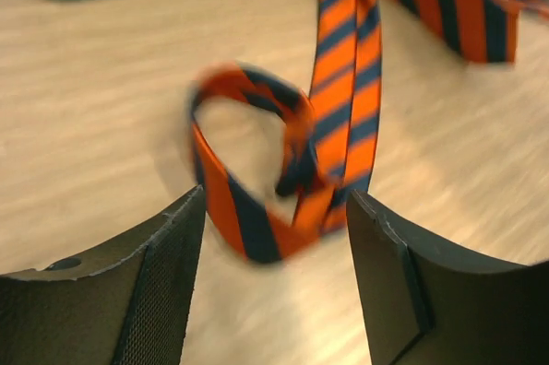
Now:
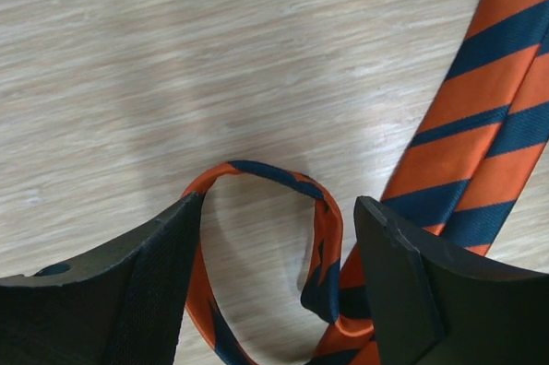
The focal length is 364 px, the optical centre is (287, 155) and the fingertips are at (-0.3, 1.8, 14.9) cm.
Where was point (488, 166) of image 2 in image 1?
[357, 100]
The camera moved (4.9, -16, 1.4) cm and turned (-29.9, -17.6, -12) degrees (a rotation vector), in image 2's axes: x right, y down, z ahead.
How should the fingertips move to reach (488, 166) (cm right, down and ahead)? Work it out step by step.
In image 1: (357, 100)
Lens distortion: small
Corrected for the turn = (357, 100) rotated by (29.9, 17.6, 12) degrees = (566, -121)
Shift in y = -121 - 166 = -287 px
Pixels from centre = -121 - 155 = -276 px
Depth = (focal length * move down - pixels from centre * move ahead) / shift = (364 * (-16) - (-276) * 1.4) / (-287) = (-5824 - (-386.4)) / (-287) = -5437.6 / (-287) = 18.9 cm
Right of the camera ≈ 10.6 cm
Down from the camera ≈ 0.5 cm
From the fingertips = (right, down, depth) - fingertips = (10.6, 0.5, 18.9) - (-0.3, 1.8, 14.9) = (10.9, -1.3, 4.0) cm
If I closed now, would that point be between the fingertips? no
